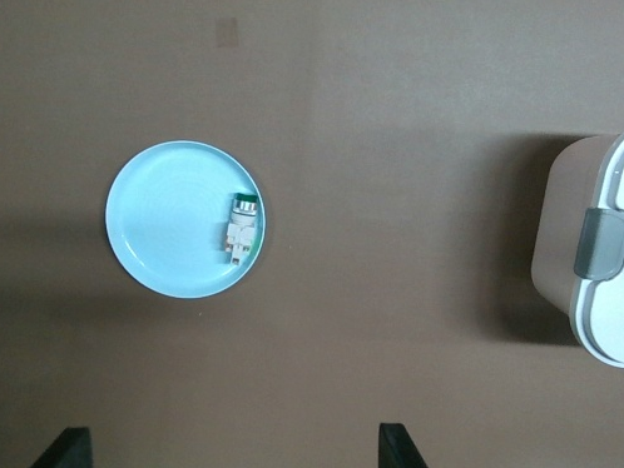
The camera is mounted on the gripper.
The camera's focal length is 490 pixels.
### To slide the box @ <615, 249> away from the centre of the photo, which side of it should you push on, left or right?
Left

### Nudging the box @ <615, 249> so it sits further from the image's vertical centre line means moving it which way, right or left?
Right

